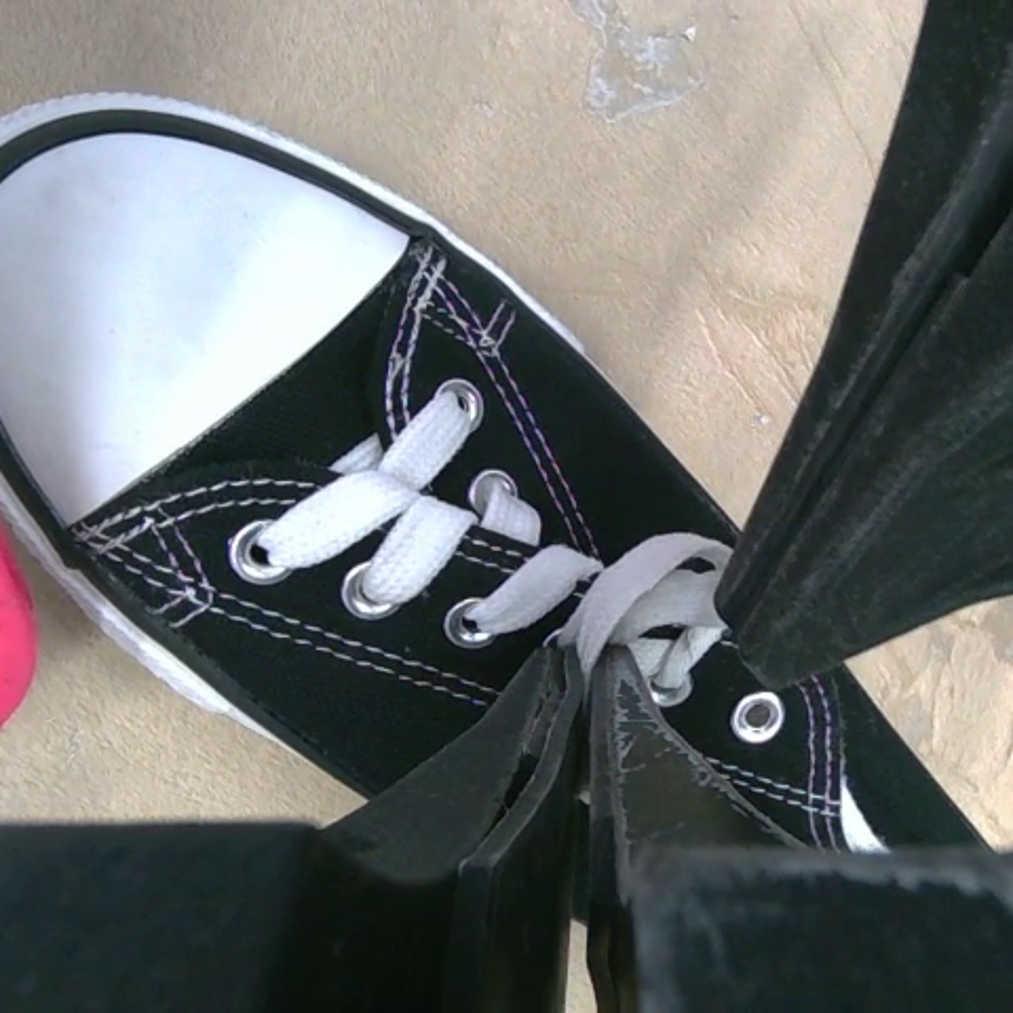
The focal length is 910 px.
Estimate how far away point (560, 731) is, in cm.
10.4
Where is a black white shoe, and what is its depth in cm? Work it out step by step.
Position in the image: (326, 465)
Edge pixels: (244, 720), (578, 347)
Apparent size = sqrt((578 - 244)^2 + (720 - 347)^2) = 501 px
True size ≈ 8.5 cm
Distance = focal length * true size / apparent size = 910 * 8.5 / 501 = 15.4 cm
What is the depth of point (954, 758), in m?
0.222
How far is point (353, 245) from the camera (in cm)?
14.7
